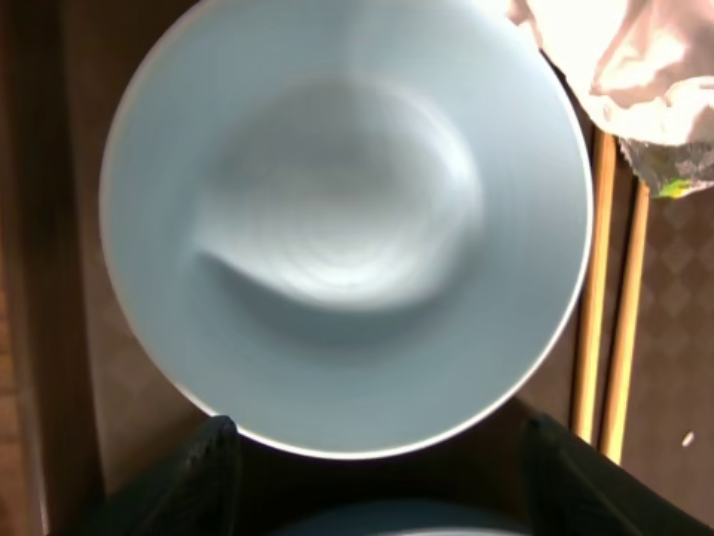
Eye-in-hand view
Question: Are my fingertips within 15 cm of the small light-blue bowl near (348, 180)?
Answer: yes

